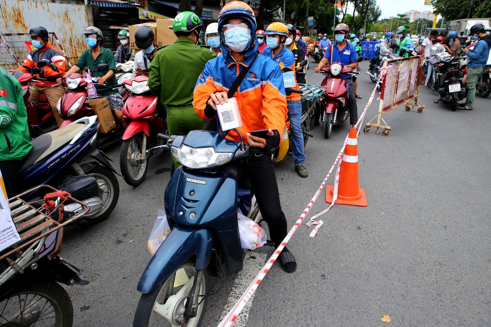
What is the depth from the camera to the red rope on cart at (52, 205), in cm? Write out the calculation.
Opposite edges: (67, 192), (57, 221)
Physical size across the line of sight ≈ 19.0 cm
Apparent size = √((67 - 57)² + (221 - 192)²) = 31 px
Focal length ≈ 320 px
Distance from the camera = focal length · physical size / apparent size = 320 · 19.0 / 31 = 196.1 cm
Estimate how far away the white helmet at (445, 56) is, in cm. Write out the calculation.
Opposite edges: (435, 55), (451, 57)
Physical size across the line of sight ≈ 41.9 cm
Apparent size = √((451 - 435)² + (57 - 55)²) = 16 px
Distance from the camera = focal length · physical size / apparent size = 320 · 41.9 / 16 = 838.0 cm
